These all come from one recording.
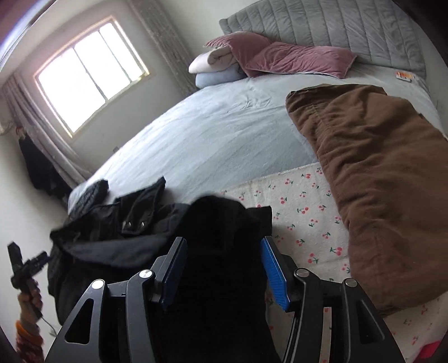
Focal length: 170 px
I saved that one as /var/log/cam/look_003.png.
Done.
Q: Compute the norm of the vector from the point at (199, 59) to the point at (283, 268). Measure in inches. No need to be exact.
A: roughly 60 inches
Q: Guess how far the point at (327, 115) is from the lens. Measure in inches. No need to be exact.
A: roughly 13 inches
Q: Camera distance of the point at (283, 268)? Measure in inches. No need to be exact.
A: roughly 3 inches
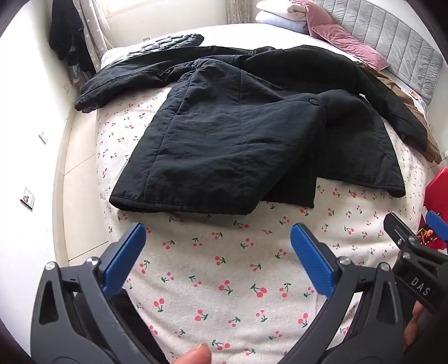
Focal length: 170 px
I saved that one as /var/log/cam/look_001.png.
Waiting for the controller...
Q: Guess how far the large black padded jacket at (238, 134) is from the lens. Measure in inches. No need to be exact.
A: roughly 9 inches
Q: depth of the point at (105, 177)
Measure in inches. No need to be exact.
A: roughly 10 inches
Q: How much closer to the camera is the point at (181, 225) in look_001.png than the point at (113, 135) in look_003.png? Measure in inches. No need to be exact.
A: 64 inches
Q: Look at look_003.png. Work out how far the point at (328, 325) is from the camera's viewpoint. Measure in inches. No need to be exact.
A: roughly 5 inches
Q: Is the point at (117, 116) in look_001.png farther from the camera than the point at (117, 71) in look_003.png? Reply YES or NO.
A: NO
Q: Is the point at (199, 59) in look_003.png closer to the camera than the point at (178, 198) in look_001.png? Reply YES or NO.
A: NO
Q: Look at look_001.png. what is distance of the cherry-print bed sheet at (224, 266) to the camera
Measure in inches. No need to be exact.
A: roughly 7 inches
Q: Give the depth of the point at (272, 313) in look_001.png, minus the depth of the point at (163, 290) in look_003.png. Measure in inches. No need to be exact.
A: 3 inches
